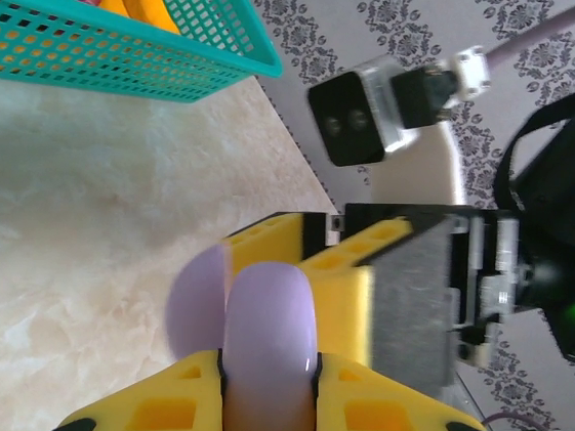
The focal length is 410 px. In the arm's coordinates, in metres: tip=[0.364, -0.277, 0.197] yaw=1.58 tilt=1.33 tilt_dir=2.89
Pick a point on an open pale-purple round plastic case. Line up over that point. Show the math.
Open pale-purple round plastic case: pixel (270, 331)
Spot straight below the gripper: below the image
Gap right in the image ≈ -0.014 m
Gap up in the image ≈ 0.000 m
Image right, in the arm's axes = (cos(yaw), sin(yaw)) = (cos(1.58), sin(1.58)) = (-0.009, 1.000)
Image up, in the arm's axes = (-sin(yaw), cos(yaw)) = (-1.000, -0.009)
Move = gap right × image right + gap up × image up = -0.014 × (-0.009, 1.000) + 0.000 × (-1.000, -0.009) = (0.000, -0.014) m
Target = tip + move = (0.364, -0.277) + (0.000, -0.014) = (0.364, -0.291) m
Distance to move = √(0.000² + (-0.014)²) = 0.014 m
Lined up before the move (within 0.02 m)? 0.014 < 0.02, so yes
